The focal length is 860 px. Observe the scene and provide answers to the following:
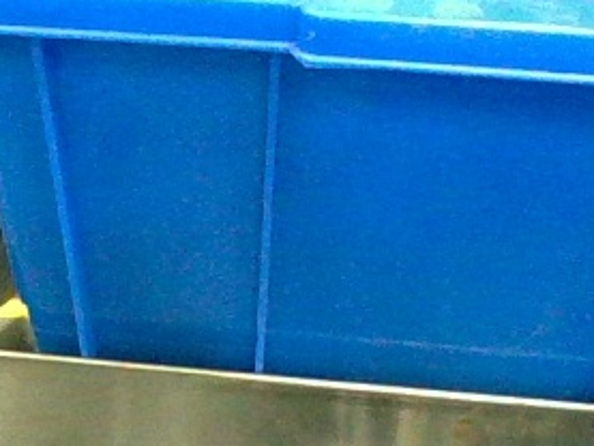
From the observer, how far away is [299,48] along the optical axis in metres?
0.227

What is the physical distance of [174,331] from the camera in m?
0.314

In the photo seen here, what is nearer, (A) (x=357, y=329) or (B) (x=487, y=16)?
(B) (x=487, y=16)

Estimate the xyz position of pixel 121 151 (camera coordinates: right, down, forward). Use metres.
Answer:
(-0.054, -0.022, 0.262)

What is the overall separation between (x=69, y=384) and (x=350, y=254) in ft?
0.369

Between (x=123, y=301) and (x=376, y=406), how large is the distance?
9.8cm

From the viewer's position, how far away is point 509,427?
300mm

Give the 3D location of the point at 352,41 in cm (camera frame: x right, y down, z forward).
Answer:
(1.4, -4.6, 22.3)

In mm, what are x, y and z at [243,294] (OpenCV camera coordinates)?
(-19, 25, 299)

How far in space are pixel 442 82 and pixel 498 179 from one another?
0.127 ft

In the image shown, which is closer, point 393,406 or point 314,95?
point 314,95

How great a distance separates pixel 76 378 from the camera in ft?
0.989

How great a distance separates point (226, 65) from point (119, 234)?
7.8cm

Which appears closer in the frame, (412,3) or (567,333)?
(412,3)

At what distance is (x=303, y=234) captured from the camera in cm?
28.0

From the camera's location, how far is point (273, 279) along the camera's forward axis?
0.965 ft

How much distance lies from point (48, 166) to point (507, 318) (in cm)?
16.4

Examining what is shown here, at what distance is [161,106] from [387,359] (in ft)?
0.428

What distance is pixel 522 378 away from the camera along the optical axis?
32.2 cm

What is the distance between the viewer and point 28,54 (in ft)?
0.793

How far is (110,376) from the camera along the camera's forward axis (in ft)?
0.983
